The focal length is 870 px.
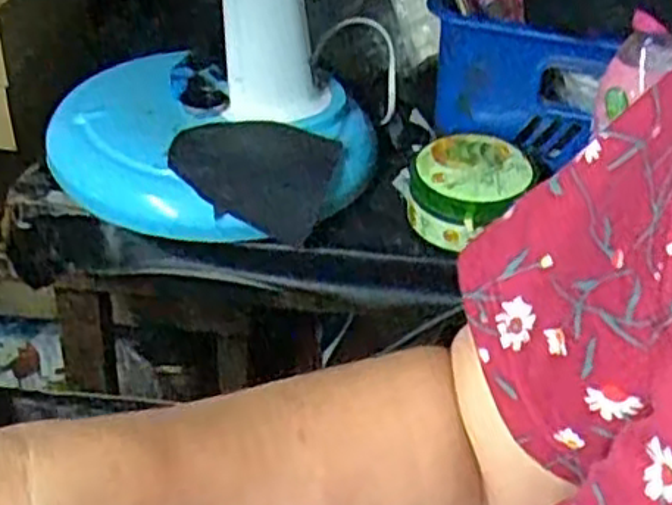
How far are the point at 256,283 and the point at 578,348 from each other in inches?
18.62

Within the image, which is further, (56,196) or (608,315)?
(56,196)

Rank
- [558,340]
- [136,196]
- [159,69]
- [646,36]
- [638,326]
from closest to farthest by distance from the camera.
[638,326]
[558,340]
[646,36]
[136,196]
[159,69]

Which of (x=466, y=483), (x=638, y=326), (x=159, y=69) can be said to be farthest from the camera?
(x=159, y=69)

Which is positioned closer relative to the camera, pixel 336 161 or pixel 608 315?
pixel 608 315

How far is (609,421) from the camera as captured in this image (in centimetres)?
28.7

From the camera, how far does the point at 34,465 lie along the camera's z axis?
27.3cm

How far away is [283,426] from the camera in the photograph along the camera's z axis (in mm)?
322

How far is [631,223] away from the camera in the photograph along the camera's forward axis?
0.267 m

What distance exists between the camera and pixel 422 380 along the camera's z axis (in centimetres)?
35.5

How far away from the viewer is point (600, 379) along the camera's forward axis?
282 mm

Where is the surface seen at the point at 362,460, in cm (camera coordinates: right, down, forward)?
(1.0, 7.9, 33.0)

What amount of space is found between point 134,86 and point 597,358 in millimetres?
604

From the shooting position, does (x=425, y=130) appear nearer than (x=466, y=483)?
No

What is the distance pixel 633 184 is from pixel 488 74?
0.480 m

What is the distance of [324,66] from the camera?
33.09 inches

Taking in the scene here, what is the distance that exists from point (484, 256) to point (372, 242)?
405 mm

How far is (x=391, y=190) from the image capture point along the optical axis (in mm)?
809

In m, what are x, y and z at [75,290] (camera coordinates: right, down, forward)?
(-0.240, 0.035, 0.797)

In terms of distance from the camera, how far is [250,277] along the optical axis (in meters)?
0.734

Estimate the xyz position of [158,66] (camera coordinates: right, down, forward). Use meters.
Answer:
(-0.166, -0.173, 0.810)

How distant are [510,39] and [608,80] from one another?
11.8 centimetres

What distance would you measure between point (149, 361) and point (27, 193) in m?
0.441
